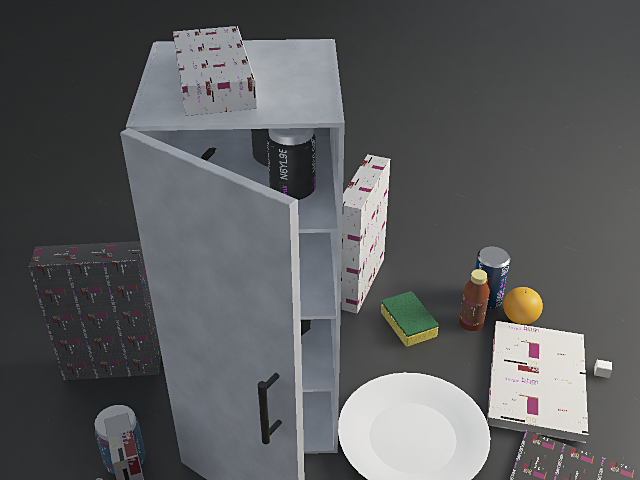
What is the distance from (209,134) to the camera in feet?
3.961

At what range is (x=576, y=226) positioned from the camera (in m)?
1.836

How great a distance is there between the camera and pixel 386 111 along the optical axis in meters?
2.280

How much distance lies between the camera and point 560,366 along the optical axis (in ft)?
4.775

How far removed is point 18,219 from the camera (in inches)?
73.28

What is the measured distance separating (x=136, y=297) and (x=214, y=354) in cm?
34.8

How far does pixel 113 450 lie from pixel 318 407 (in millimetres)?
403

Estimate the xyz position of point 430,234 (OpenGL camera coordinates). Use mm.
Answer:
(261, 13, -1813)

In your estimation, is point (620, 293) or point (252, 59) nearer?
point (252, 59)

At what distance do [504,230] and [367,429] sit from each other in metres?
0.684

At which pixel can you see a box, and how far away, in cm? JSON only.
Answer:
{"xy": [214, 71], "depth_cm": 94.9}

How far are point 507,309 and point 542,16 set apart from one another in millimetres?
1675

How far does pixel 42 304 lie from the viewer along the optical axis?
1337mm

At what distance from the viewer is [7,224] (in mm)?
1846

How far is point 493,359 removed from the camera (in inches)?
57.91

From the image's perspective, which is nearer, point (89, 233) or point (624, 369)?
point (624, 369)

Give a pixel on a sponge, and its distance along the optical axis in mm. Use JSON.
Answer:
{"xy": [409, 318], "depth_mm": 1541}

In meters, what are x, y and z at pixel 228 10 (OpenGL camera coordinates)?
(-0.345, 0.864, -2.895)

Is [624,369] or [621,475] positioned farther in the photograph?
[624,369]
